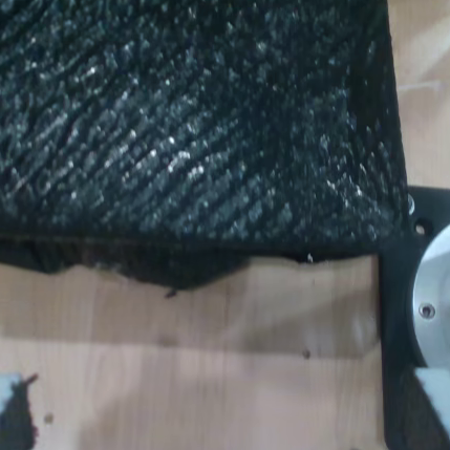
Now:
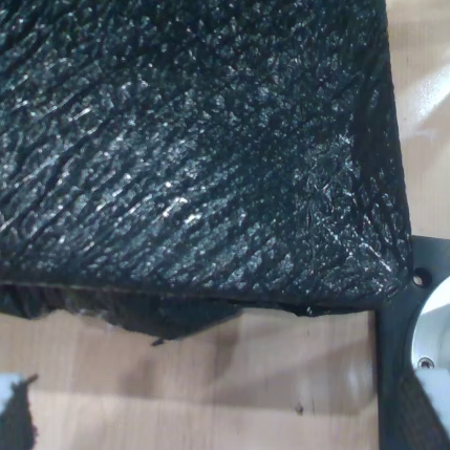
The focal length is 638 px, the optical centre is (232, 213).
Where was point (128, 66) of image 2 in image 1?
[130, 26]
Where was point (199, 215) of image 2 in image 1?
[202, 168]
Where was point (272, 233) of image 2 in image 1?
[271, 184]
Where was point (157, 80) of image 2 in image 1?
[159, 39]
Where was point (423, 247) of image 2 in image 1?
[425, 196]
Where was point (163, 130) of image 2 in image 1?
[165, 88]
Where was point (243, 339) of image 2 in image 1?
[252, 289]
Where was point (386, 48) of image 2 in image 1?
[384, 0]
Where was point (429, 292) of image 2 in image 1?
[430, 240]
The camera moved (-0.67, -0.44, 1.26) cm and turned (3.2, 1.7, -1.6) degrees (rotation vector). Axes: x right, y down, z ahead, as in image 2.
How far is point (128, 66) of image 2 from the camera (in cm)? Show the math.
Same point in image 1: (130, 26)
Lens distortion: small
Without the rotation = (130, 26) rotated by (-3.2, -1.7, 1.6) degrees = (117, 60)
Shift in x = 117 - 128 = -11 px
Pixels from centre = 117 - 232 = -115 px
Depth = (focal length * move right - pixels from centre * move ahead) / shift = (638 * (-0.67) - (-115) * 1.26) / (-11) = (-427.46 - (-144.9)) / (-11) = -282.56 / (-11) = 25.7 cm
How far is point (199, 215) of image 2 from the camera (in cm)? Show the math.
Same point in image 1: (202, 168)
Lens distortion: small
Without the rotation = (202, 168) rotated by (-3.2, -1.7, 1.6) degrees = (184, 203)
Shift in x = 184 - 199 = -15 px
Pixels from centre = 184 - 232 = -48 px
Depth = (focal length * move right - pixels from centre * move ahead) / shift = (638 * (-0.67) - (-48) * 1.26) / (-15) = (-427.46 - (-60.48)) / (-15) = -366.98 / (-15) = 24.5 cm
